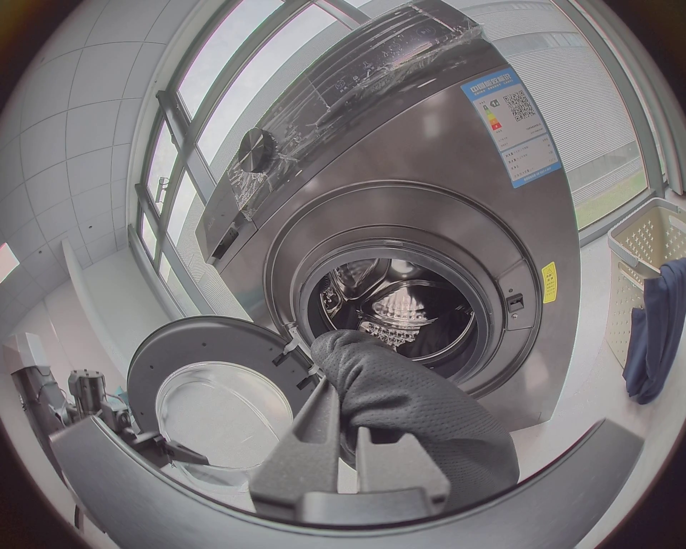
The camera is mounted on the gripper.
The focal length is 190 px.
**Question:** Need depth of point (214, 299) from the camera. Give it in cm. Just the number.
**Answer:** 201.8

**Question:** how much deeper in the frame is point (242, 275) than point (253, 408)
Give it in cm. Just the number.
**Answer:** 9.0

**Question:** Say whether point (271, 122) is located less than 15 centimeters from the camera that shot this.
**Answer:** No.

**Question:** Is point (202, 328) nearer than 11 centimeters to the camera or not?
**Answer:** No.

